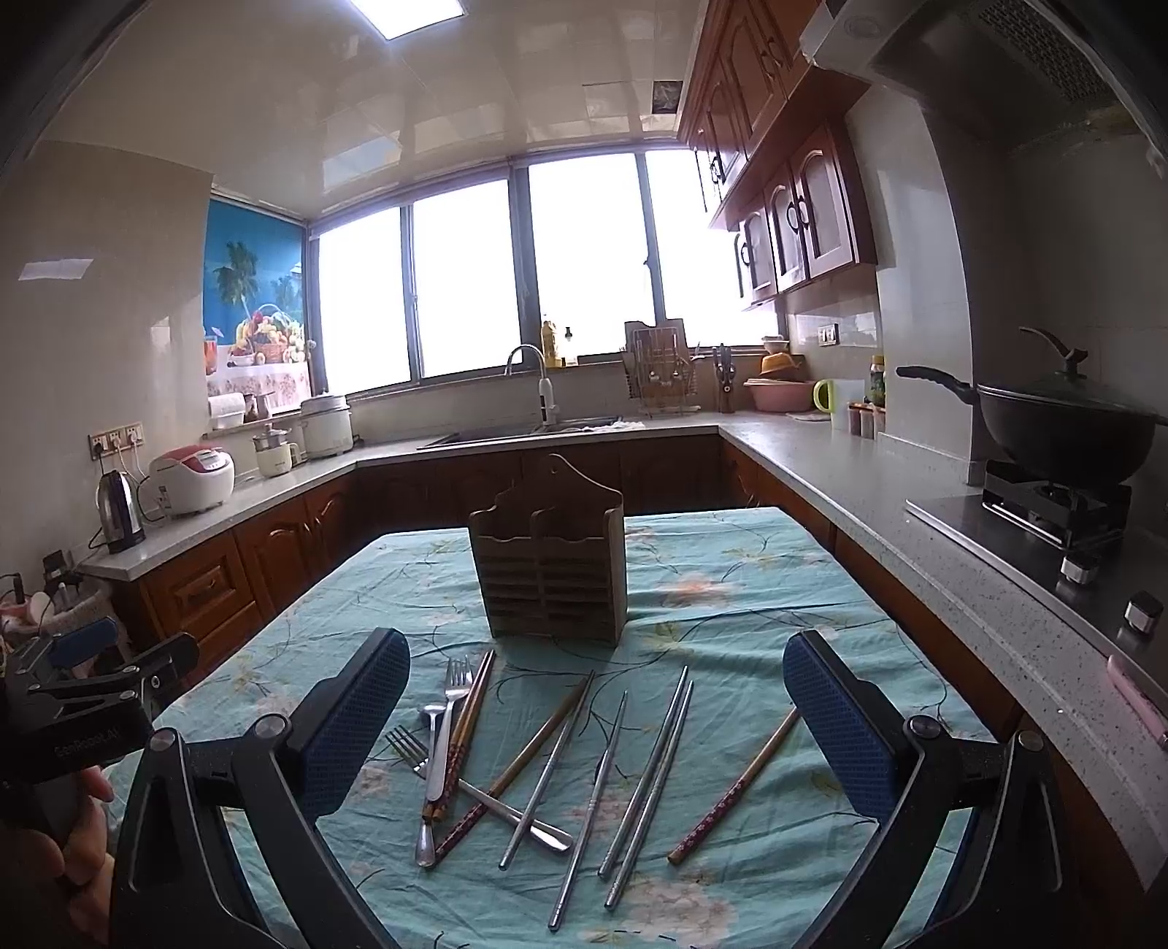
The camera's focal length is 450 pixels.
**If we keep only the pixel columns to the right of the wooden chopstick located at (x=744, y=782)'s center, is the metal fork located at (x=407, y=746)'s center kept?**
No

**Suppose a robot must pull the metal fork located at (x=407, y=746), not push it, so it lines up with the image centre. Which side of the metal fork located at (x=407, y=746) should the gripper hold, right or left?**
Right

